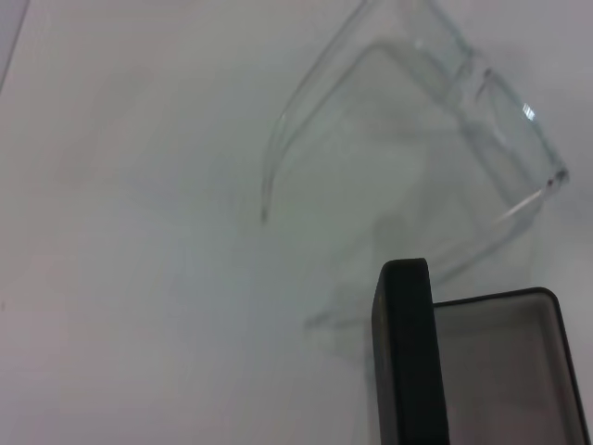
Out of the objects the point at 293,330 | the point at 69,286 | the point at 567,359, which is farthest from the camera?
the point at 69,286

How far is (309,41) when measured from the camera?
367 mm

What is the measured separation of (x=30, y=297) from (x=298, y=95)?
0.746ft

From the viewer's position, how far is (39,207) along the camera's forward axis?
410 millimetres

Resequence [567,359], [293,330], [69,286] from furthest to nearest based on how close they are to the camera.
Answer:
1. [69,286]
2. [293,330]
3. [567,359]

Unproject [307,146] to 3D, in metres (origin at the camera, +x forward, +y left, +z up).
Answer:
(0.345, -0.010, 0.048)

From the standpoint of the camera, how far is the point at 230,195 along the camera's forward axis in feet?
1.166

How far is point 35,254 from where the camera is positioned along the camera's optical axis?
0.399 m

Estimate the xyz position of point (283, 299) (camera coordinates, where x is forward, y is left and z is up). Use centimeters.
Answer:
(32.1, 0.4, -4.3)

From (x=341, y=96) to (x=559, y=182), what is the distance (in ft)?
0.435

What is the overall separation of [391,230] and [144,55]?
0.234 metres

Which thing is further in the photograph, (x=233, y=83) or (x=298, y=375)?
(x=233, y=83)

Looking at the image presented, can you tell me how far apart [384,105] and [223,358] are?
175mm

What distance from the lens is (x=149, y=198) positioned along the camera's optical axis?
37.7 centimetres

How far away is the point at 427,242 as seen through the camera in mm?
300

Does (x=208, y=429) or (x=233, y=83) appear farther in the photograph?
(x=233, y=83)

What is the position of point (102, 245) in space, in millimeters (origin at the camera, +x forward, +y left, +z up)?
(380, 126, -14)

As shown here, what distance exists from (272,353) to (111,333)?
0.111m

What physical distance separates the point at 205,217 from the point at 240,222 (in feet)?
0.085

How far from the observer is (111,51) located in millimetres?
431

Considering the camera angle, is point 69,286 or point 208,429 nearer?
point 208,429

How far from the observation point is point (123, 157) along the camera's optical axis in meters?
0.396

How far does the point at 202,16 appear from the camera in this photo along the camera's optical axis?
1.337 ft
